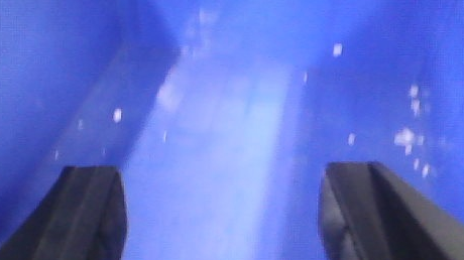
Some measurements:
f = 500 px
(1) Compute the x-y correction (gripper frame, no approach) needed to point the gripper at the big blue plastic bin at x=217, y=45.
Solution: 9mm to the right; 98mm down
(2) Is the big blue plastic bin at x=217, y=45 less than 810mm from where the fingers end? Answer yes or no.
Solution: yes
